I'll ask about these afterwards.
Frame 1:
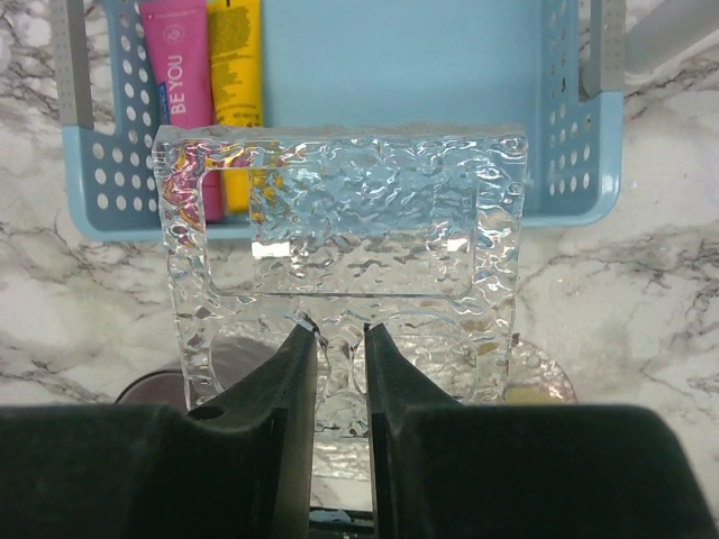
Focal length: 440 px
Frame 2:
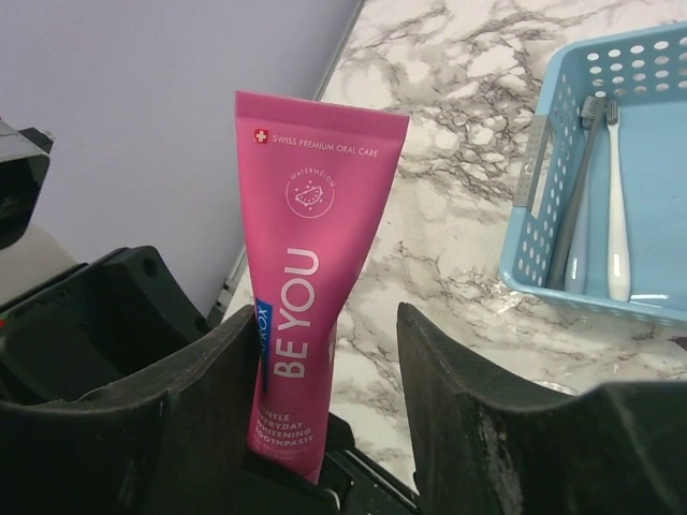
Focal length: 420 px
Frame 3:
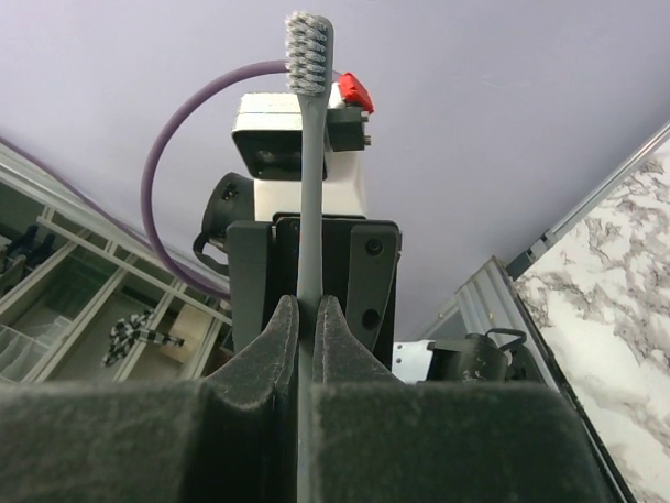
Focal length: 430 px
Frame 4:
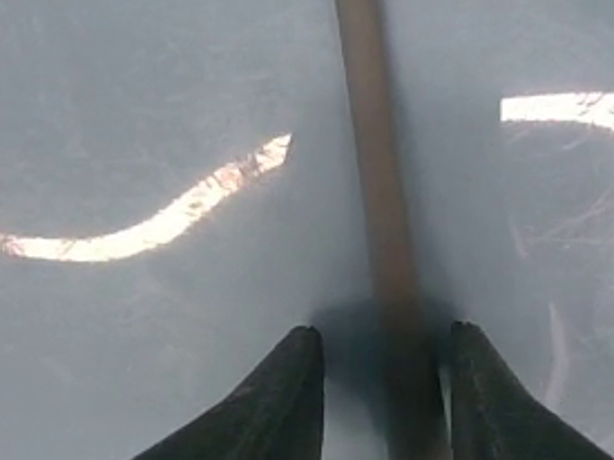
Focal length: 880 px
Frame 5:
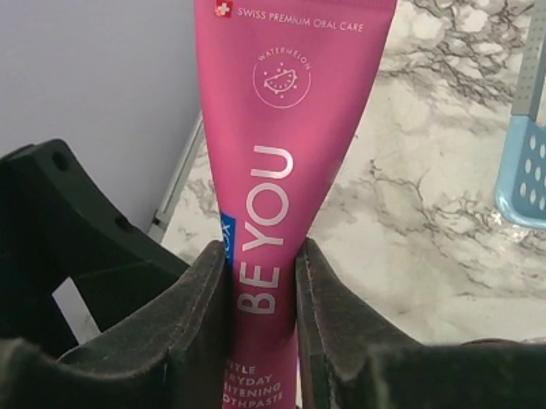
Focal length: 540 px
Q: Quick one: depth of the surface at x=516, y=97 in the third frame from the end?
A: 58.3 centimetres
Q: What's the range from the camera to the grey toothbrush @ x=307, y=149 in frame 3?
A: 13.1 centimetres
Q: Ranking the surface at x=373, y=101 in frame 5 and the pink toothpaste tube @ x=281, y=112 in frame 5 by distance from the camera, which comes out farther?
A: the surface at x=373, y=101 in frame 5
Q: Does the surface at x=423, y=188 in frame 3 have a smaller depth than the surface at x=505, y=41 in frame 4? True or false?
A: false
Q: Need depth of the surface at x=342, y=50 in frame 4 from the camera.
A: 13.3 centimetres
